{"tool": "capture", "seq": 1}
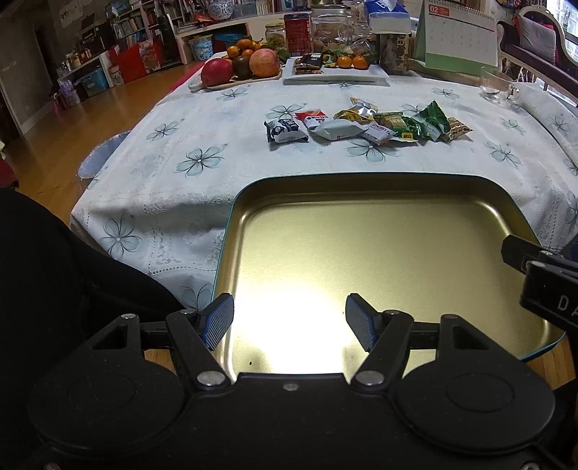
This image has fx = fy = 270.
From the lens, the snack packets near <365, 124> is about 395 mm away.
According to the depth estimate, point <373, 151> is 349 mm from the camera.
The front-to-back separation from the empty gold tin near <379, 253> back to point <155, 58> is 1812 mm.
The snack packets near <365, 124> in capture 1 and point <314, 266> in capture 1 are 277 mm apart.
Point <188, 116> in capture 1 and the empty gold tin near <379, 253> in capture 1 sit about 476 mm from each other.
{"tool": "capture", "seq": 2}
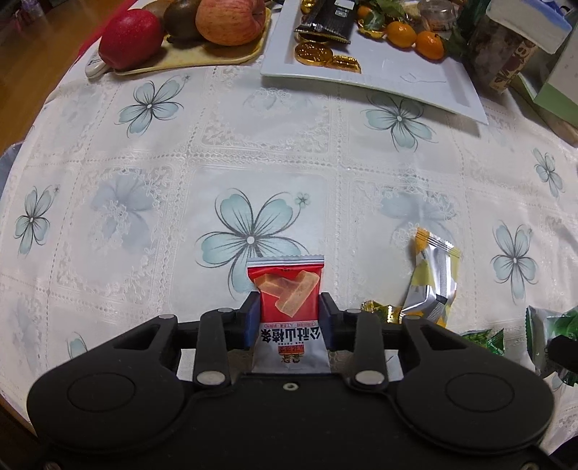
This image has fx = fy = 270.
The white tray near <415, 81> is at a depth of 245 mm.
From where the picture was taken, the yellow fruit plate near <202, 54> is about 246 mm away.
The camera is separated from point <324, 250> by 192 mm.
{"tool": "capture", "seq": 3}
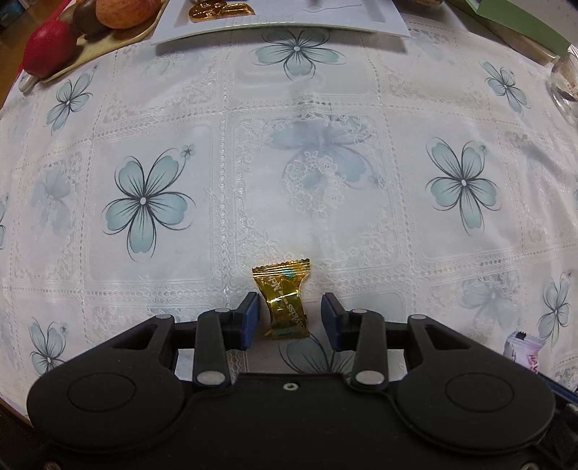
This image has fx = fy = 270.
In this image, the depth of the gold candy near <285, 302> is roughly 147 mm.
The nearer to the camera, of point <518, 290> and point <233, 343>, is point <233, 343>.
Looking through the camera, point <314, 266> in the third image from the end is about 237 mm away.
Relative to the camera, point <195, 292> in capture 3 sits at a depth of 167 mm.
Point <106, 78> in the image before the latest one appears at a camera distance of 236 mm.
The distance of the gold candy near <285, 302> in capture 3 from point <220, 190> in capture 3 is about 87 mm.
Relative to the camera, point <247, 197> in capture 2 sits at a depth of 200 mm.
